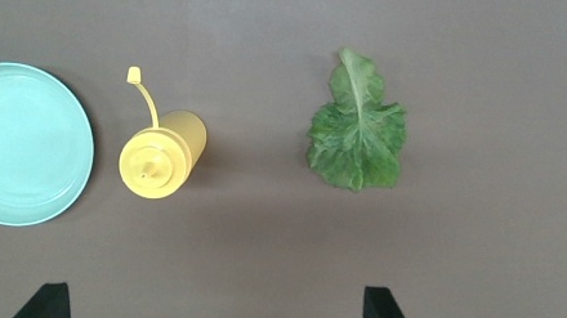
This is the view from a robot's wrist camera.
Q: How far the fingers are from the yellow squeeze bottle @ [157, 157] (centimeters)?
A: About 28.1 centimeters from the yellow squeeze bottle @ [157, 157].
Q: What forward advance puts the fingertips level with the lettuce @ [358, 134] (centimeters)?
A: The lettuce @ [358, 134]: 42.3 centimeters.
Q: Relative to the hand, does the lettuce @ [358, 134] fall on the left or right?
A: Pretty sure it's right.
